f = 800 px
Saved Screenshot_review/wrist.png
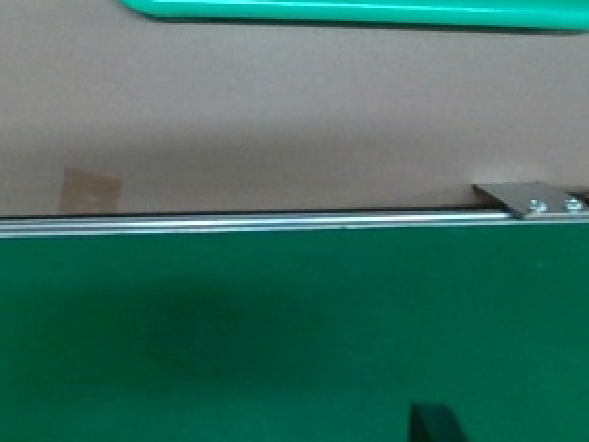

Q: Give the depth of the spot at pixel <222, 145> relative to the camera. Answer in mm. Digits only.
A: 393
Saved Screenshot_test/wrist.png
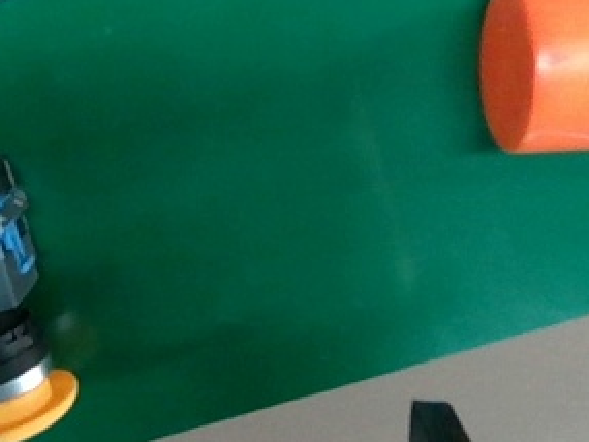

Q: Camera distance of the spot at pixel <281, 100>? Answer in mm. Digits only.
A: 231
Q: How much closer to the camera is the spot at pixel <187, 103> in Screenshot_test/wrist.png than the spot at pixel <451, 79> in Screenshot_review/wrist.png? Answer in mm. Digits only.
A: 160
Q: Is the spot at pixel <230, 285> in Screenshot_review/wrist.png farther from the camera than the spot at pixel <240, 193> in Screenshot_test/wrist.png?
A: yes
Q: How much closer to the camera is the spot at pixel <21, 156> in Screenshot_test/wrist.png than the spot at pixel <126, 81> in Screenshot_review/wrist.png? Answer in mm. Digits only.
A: 152
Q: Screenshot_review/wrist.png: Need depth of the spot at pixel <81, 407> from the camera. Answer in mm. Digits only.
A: 347
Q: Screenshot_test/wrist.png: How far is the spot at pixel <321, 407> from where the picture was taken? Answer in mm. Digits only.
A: 353
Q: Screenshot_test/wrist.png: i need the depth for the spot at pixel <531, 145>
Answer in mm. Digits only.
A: 214
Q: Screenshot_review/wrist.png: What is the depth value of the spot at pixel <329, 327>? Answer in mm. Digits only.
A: 342
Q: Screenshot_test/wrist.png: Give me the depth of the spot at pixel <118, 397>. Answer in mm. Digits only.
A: 262
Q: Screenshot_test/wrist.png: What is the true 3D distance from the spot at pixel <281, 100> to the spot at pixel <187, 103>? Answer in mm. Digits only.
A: 28
